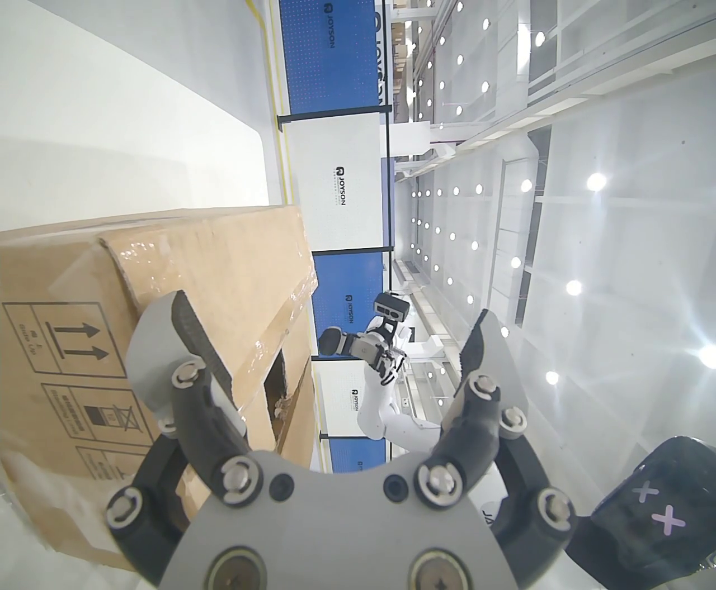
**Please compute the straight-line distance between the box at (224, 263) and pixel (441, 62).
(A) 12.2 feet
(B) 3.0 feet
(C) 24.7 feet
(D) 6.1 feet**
C

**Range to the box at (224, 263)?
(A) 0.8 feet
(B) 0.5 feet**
B

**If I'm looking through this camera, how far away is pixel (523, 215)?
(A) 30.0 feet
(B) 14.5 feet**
B

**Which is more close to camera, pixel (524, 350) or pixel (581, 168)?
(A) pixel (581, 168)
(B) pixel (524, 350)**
A

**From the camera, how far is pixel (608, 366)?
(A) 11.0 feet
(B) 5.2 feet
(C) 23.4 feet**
A

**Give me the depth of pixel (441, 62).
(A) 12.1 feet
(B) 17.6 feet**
B

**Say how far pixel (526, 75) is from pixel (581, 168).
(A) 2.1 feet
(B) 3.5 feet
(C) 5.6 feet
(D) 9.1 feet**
C

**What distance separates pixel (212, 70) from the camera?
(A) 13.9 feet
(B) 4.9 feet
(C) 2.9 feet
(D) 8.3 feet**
B

